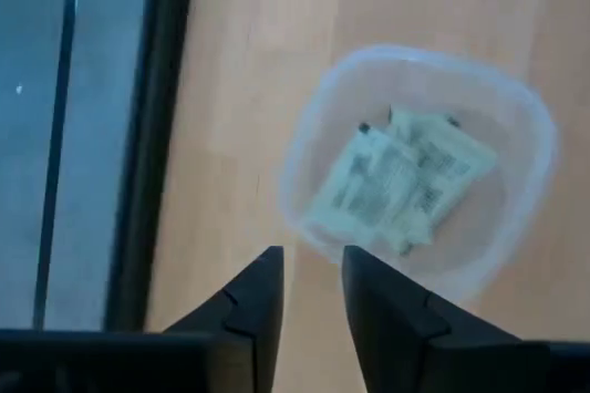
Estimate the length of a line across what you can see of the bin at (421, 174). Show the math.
Actual span ≈ 12.0 cm
Edge pixels: (298, 128), (537, 204)
Span in pixels = √((537 - 298)² + (204 - 128)²) = 251 px
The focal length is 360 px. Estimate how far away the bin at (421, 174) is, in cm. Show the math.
Depth = focal length · actual span / span in pixels = 360 · 12.0 / 251 = 17.2 cm
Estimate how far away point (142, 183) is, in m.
0.226
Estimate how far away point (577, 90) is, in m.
0.155
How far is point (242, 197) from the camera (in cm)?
21.4
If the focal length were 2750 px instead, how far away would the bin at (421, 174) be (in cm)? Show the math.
Depth = focal length · actual span / span in pixels = 2750 · 12.0 / 251 = 131.5 cm
